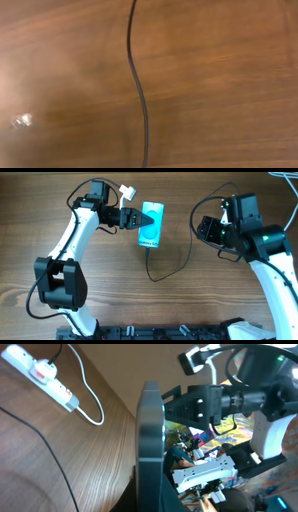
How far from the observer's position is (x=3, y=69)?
0.402m

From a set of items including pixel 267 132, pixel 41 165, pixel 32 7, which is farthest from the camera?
pixel 32 7

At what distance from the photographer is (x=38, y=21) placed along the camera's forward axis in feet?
1.316

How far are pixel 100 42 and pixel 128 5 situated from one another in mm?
61

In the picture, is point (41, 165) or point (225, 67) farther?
point (41, 165)

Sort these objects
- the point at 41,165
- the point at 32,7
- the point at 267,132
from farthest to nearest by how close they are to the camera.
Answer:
the point at 32,7 > the point at 41,165 > the point at 267,132

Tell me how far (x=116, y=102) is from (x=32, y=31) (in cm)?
16.7

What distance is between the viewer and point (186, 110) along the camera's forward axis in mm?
348

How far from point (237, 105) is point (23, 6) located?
332 mm

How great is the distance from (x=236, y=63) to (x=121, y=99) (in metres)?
0.148

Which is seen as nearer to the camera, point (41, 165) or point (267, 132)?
point (267, 132)

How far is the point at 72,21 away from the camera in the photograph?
0.391 meters

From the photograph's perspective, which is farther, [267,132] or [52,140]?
[52,140]

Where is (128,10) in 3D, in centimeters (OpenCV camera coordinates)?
(-2.8, -9.8, 37.8)

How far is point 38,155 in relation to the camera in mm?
374

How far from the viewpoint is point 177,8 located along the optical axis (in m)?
0.367

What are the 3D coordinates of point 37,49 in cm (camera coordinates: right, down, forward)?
(-16.3, -5.1, 39.6)

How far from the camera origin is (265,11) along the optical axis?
348 mm

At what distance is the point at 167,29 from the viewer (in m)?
0.366

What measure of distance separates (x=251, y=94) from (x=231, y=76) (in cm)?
3.1

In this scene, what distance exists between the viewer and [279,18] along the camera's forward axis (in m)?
0.345

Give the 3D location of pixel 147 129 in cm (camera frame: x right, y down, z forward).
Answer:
(-0.2, 5.8, 35.3)

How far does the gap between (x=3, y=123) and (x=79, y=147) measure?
12.8 centimetres
